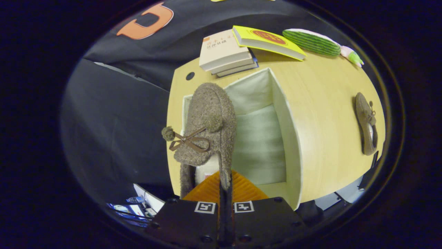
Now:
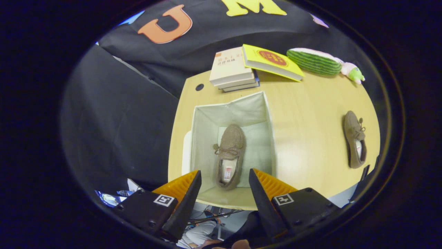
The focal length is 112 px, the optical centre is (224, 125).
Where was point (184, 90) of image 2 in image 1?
[174, 81]
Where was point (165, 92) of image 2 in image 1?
[155, 88]
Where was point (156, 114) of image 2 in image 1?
[149, 112]
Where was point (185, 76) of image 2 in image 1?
[174, 67]
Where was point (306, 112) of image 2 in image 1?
[315, 94]
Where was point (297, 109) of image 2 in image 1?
[305, 90]
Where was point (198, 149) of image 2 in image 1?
hidden
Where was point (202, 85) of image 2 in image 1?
[193, 73]
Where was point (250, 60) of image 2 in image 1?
[245, 38]
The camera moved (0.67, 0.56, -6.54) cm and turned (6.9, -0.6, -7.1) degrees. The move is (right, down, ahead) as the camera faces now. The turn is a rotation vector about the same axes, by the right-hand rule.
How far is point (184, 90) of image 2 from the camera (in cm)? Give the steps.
Match in image 1: (174, 81)
Lens distortion: too large to triangulate
Depth by eye ≈ 64.8 cm
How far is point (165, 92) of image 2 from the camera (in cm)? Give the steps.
Match in image 1: (155, 88)
Lens distortion: too large to triangulate
Depth by eye ≈ 83.1 cm
